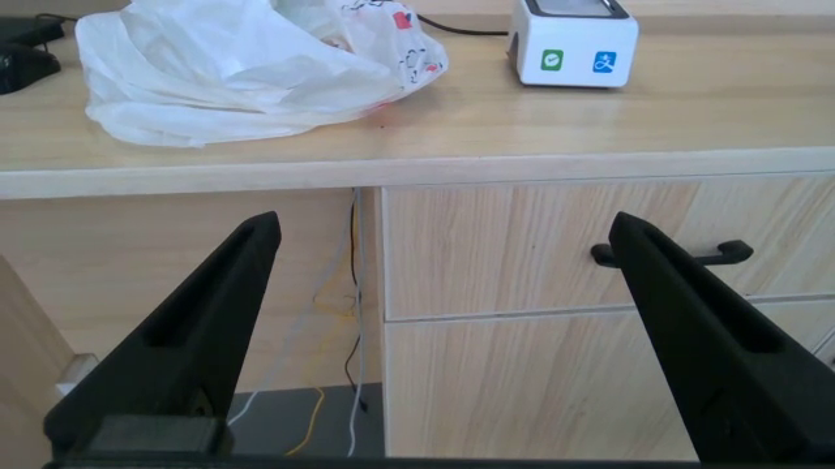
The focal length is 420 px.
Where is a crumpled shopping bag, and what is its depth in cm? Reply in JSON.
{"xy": [248, 72], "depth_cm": 23.8}
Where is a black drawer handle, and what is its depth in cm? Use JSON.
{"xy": [732, 248], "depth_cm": 34.9}
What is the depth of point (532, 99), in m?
0.369
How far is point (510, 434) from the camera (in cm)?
54.1
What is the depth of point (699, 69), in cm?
43.1
